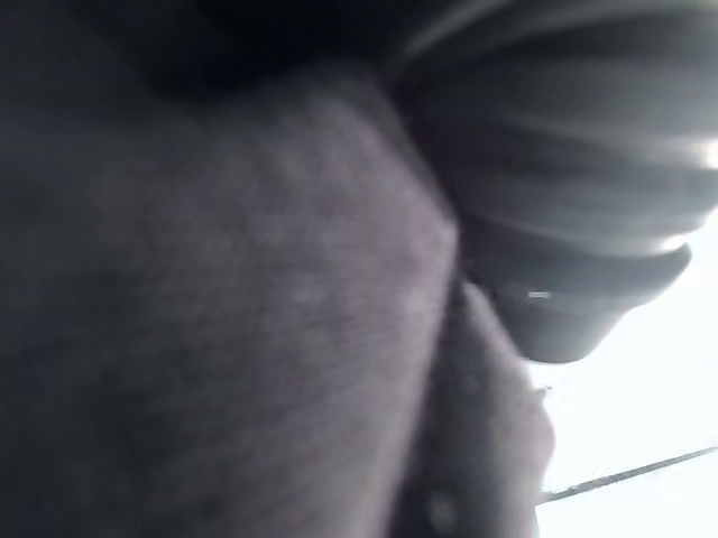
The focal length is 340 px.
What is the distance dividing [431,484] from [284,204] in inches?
2.11

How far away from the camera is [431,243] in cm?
6.6

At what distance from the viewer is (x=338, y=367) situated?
45 mm

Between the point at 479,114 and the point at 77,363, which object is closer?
the point at 77,363

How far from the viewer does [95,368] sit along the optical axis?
1.62 inches

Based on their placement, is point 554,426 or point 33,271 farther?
point 554,426

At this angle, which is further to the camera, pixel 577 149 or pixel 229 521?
pixel 577 149

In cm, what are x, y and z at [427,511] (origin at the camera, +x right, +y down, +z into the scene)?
(0.9, 3.5, 5.1)

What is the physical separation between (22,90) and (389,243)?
0.185 ft

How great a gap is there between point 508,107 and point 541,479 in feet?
0.226

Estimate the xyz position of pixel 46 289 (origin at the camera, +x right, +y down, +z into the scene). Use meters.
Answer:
(-0.039, 0.001, 0.041)

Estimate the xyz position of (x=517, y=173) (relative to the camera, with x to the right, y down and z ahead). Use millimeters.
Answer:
(30, -22, 69)

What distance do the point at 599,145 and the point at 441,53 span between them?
3.4 cm

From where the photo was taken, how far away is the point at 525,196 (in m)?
0.072

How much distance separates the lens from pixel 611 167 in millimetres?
67

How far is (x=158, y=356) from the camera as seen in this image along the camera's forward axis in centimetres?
4.5

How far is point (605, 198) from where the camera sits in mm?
69

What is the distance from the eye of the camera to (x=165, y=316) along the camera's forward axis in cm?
4.7

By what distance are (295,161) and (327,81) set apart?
15 millimetres

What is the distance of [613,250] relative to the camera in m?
0.076

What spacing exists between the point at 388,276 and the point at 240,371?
2.8cm
